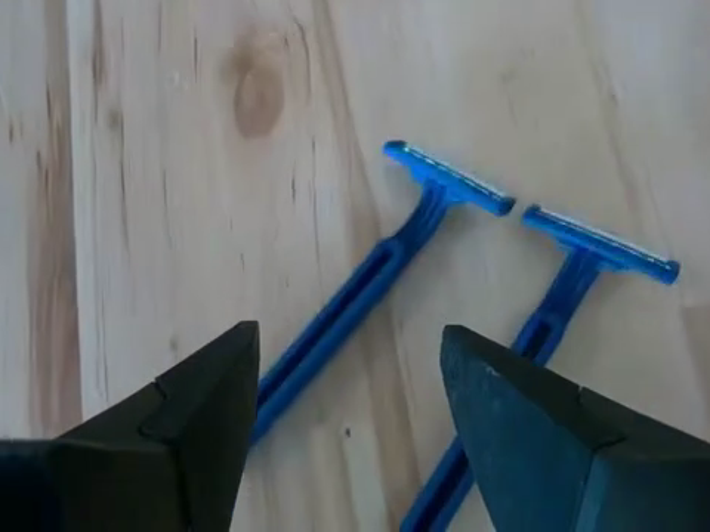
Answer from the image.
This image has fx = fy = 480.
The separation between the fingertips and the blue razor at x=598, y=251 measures 8 centimeters.
